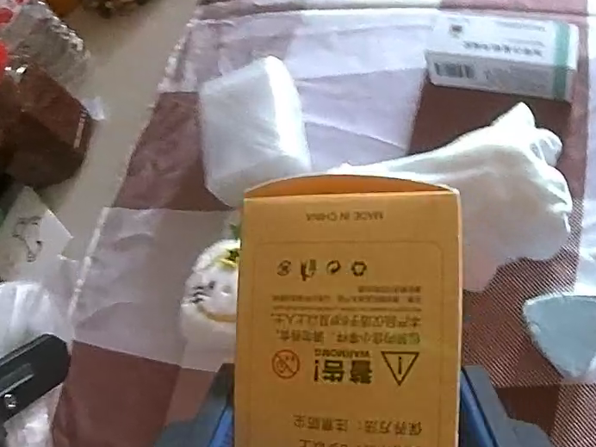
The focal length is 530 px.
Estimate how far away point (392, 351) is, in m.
0.10
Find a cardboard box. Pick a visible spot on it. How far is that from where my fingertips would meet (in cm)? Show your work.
Where the fingertips would meet: pixel (352, 383), depth ≈ 12.9 cm
Cardboard box: pixel (348, 310), depth ≈ 9.8 cm
Ahead = object depth − fingertip depth = 9.8 − 12.9 = -3.1 cm
Right of the fingertips ≈ -0.1 cm
Down from the fingertips ≈ -2.3 cm
Distance = √(ahead² + right² + down²) = √((-3.1)² + (-0.1)² + (-2.3)²) = 3.9 cm
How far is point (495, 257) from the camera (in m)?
0.26
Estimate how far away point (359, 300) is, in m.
0.10
